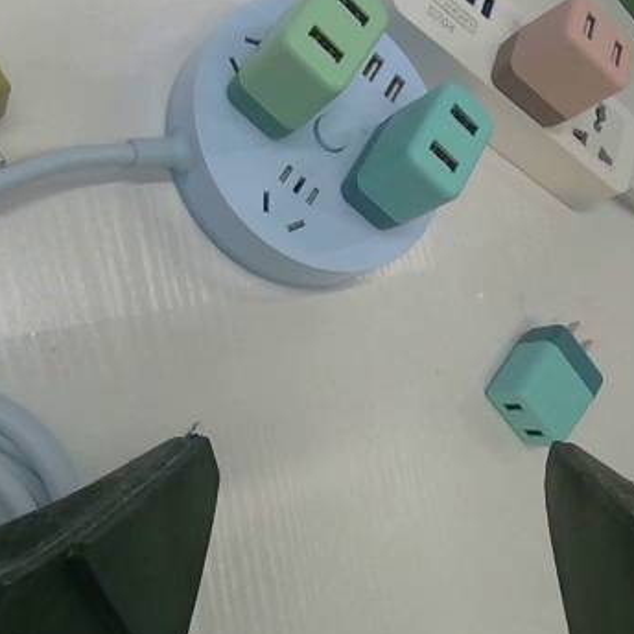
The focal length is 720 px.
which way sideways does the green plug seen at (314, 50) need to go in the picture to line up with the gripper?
Right.
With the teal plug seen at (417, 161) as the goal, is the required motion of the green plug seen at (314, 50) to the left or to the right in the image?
Right.
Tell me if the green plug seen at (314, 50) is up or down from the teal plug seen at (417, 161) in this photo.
Up.
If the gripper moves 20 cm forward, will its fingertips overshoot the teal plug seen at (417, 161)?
Yes.
